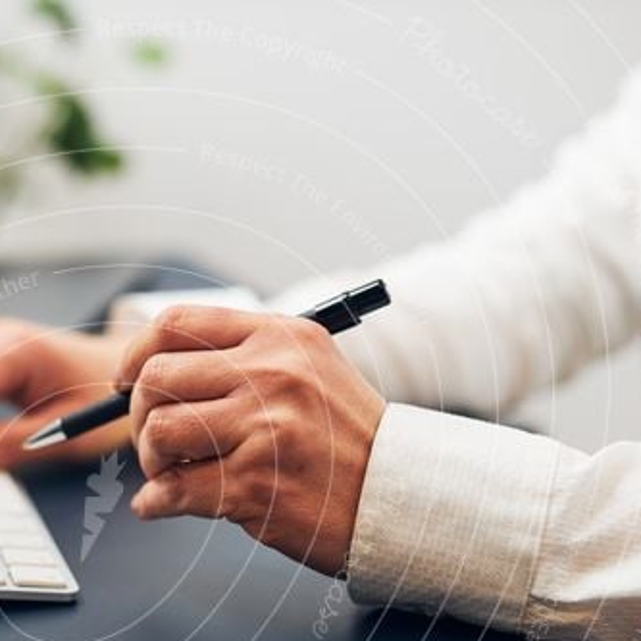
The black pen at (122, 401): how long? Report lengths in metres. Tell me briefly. The object referred to as the black pen at (122, 401) is roughly 0.139 m long.
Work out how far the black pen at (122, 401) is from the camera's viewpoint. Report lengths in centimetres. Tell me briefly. The black pen at (122, 401) sits 64.2 cm from the camera.
